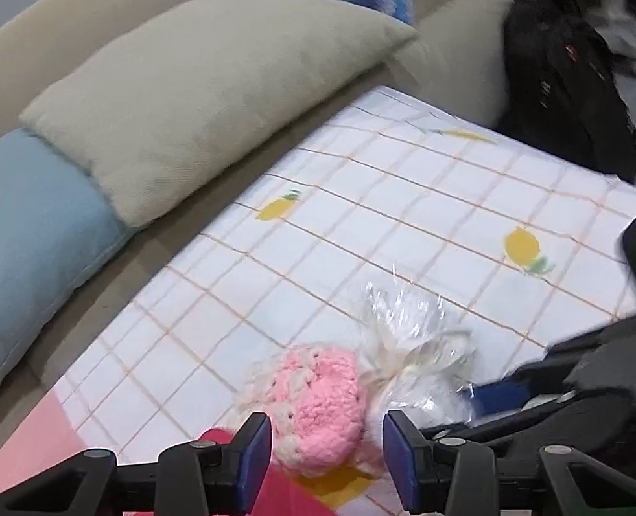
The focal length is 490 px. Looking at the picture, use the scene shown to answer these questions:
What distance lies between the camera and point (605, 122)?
75.8 cm

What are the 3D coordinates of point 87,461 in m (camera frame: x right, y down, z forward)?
(-0.048, 0.040, 0.084)

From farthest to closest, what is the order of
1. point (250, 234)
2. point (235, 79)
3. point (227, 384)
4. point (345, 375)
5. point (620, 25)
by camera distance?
point (620, 25)
point (235, 79)
point (250, 234)
point (227, 384)
point (345, 375)

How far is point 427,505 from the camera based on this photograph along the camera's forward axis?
0.308ft

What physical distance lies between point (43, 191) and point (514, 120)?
0.818 metres

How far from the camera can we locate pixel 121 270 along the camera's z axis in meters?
0.494

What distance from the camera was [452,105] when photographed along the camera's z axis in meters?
0.753

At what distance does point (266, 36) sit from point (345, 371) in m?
0.453

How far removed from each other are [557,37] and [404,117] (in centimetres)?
43.3

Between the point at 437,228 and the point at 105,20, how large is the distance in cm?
100.3

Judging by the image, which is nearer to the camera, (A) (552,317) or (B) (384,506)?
(B) (384,506)

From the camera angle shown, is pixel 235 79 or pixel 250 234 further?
pixel 235 79

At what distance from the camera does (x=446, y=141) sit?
0.474 m

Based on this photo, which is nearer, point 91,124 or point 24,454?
point 24,454

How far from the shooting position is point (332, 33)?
1.818ft

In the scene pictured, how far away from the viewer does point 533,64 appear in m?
0.713

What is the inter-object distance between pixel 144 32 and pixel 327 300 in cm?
57.2

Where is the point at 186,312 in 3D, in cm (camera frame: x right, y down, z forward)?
(-11.6, 4.6, 41.2)

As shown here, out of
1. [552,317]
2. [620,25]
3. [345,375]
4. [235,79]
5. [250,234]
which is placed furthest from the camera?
[620,25]

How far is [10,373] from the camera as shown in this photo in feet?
1.471

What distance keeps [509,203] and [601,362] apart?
0.244 meters

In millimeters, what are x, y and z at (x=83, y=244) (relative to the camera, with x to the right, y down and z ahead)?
(-238, -18, 453)

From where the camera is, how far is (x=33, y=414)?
1.273ft
